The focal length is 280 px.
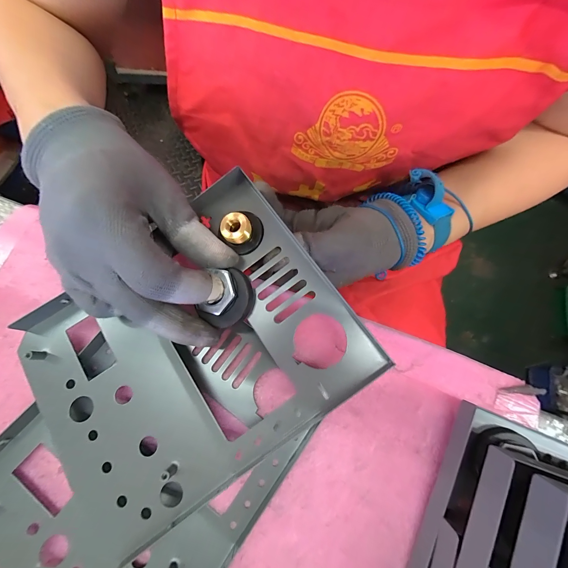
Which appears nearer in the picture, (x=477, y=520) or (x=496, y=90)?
(x=477, y=520)

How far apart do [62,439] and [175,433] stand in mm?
69

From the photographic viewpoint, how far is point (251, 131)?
0.716 ft

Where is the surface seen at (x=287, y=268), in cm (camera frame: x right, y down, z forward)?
(0.2, -1.0, 17.6)

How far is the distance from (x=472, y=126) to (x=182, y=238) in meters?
0.213

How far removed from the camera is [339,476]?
0.586 feet

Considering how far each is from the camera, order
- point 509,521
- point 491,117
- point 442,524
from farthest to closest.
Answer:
point 491,117
point 442,524
point 509,521

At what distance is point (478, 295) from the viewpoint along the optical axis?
1103 millimetres

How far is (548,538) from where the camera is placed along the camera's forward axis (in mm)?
101

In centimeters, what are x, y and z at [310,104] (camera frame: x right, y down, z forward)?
(1.9, -12.7, 19.8)

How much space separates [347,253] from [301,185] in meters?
0.087

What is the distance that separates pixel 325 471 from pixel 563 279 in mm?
1267

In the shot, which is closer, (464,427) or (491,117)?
(464,427)

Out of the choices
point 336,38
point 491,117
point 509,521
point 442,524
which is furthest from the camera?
point 491,117

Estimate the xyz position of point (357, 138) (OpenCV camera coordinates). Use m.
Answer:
(0.053, -0.105, 0.201)

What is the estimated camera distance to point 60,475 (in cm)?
17.7

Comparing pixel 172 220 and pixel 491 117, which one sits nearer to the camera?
pixel 172 220

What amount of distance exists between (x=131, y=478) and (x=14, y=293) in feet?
0.529

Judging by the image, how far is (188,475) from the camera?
159mm

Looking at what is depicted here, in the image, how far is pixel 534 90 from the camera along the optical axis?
0.577ft

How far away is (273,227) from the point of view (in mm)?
183

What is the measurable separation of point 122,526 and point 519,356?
1048 mm

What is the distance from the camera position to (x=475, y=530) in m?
0.129
